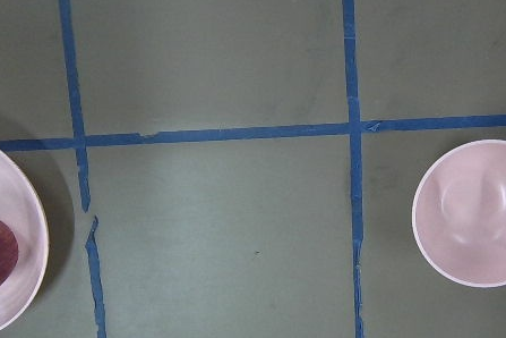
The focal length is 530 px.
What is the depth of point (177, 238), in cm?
47.5
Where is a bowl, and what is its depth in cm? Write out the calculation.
Location: (488, 200)
Opposite edges: (487, 140), (487, 286)
Apparent size = 286 - 140 = 146 px
True size ≈ 12.2 cm
Depth = focal length × true size / apparent size = 530 × 12.2 / 146 = 44.3 cm
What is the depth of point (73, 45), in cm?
44.9
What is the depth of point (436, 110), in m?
0.454
